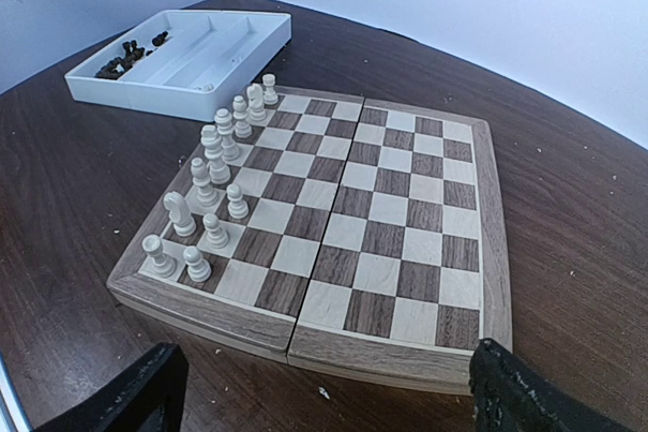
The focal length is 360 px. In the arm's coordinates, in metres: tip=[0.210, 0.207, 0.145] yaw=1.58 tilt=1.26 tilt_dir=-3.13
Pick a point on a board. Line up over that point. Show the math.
Board: at (361, 270)
Spot straight below the gripper: (324, 430)
Gap right in the image: about 0.026 m
Gap up in the image: about 0.105 m
Image right, in the arm's axes = (cos(yaw), sin(yaw)) = (cos(1.58), sin(1.58)) = (-0.009, 1.000)
Image up, in the arm's axes = (-sin(yaw), cos(yaw)) = (-1.000, -0.009)
Move = gap right * image right + gap up * image up = 0.026 * (-0.009, 1.000) + 0.105 * (-1.000, -0.009) = (-0.105, 0.025) m
New position = tip + move = (0.210, 0.207) + (-0.105, 0.025) = (0.105, 0.232) m
Distance to move = sqrt((-0.105)^2 + 0.025^2) = 0.108 m
Lined up to begin with (within 0.02 m)? 0.108 >= 0.02, so no
